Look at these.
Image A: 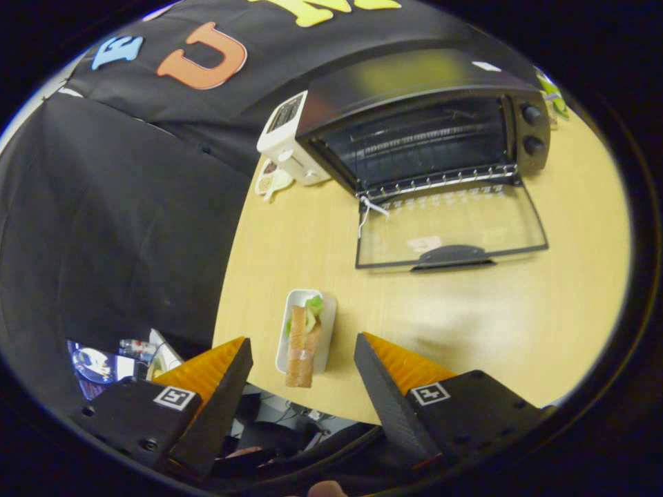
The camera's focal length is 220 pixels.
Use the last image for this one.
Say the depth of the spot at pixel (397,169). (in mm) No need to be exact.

355mm

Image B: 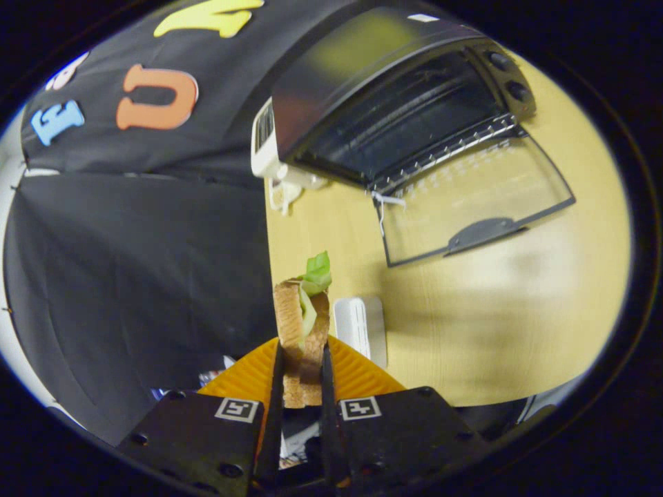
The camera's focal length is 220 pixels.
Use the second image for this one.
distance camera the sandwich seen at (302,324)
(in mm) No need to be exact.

122mm

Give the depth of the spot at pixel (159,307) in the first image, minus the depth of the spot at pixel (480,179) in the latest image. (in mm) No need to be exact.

381mm

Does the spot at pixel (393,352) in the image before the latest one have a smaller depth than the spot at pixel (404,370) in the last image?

yes

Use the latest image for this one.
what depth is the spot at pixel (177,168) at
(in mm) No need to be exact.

620mm

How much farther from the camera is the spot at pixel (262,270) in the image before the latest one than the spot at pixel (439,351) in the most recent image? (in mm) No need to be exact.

219mm

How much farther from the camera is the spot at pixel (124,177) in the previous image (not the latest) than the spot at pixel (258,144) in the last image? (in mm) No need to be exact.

106mm

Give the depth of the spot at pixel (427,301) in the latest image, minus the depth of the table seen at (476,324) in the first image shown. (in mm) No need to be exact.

71mm

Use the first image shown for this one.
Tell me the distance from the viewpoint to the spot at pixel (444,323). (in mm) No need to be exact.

254mm

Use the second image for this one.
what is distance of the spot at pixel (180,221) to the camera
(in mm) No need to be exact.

695mm

